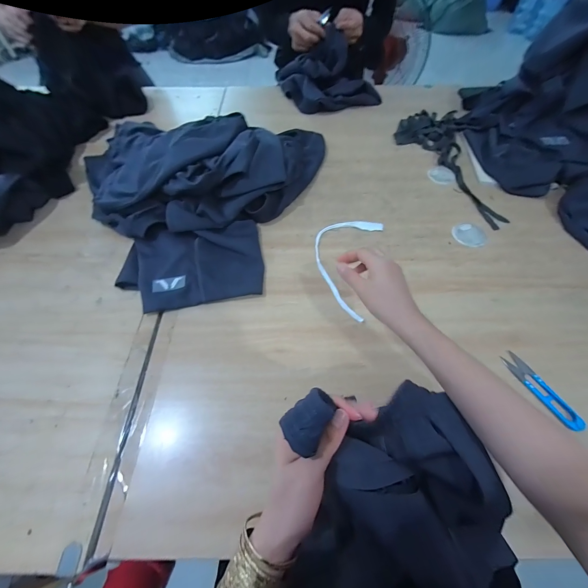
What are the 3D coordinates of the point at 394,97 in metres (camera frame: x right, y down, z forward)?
(0.332, -0.651, 0.899)

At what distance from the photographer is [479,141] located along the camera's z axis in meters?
0.708

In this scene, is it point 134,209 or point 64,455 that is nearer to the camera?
point 64,455

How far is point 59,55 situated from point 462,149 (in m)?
1.100

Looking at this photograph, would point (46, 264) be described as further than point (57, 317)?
Yes

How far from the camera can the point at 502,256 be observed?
0.543m

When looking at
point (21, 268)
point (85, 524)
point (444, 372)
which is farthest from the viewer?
point (21, 268)

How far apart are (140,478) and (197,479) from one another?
75 millimetres

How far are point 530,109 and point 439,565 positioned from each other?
901mm

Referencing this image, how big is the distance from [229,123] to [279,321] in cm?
45.2

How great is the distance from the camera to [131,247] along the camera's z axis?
0.549 meters

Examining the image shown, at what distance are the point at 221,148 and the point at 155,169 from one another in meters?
0.138

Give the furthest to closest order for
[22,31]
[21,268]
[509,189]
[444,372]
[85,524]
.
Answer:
[22,31], [509,189], [21,268], [85,524], [444,372]

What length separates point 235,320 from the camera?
17.97 inches

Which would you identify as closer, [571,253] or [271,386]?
[271,386]

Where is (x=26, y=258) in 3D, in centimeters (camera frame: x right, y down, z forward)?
(-53.7, -7.1, 54.4)

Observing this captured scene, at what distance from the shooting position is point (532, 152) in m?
0.630

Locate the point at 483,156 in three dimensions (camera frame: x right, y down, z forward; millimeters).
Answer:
(477, -345, 681)

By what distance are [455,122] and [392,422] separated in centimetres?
88.0

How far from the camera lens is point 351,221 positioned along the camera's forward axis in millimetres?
595

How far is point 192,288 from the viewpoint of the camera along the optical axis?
0.483 metres

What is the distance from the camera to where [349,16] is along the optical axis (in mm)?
772

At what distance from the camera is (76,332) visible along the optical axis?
459 millimetres
